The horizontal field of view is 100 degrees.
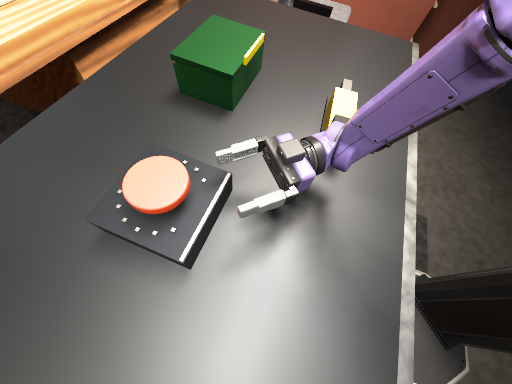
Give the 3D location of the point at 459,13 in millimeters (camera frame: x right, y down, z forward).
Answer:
(1832, -1607, 1925)

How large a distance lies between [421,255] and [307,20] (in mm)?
1366

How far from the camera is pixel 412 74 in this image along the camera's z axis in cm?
23.3

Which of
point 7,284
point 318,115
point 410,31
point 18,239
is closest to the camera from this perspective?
point 7,284

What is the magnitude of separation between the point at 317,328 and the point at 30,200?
0.59 metres

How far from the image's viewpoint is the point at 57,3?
79.4cm

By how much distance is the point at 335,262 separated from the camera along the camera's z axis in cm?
41.3

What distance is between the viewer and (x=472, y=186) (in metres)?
1.54

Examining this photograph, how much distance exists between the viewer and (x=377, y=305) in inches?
15.10

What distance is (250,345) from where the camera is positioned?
339mm

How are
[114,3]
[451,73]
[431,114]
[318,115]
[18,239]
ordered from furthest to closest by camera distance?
[114,3]
[318,115]
[18,239]
[431,114]
[451,73]

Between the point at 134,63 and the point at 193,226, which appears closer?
the point at 193,226

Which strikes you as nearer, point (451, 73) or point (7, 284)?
point (451, 73)

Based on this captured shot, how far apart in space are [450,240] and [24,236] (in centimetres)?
188.4

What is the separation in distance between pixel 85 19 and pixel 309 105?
0.96 metres

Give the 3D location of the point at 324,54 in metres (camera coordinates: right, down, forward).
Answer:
(0.242, -0.487, 0.757)

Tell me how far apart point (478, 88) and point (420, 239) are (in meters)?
1.40

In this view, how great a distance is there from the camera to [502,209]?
4.816ft

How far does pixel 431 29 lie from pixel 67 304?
3.18 meters

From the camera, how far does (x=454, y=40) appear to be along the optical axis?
0.20 metres

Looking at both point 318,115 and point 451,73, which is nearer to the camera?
point 451,73

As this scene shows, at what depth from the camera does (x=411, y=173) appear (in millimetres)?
535

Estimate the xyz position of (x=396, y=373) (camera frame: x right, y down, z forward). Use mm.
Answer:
(223, 288, 339)
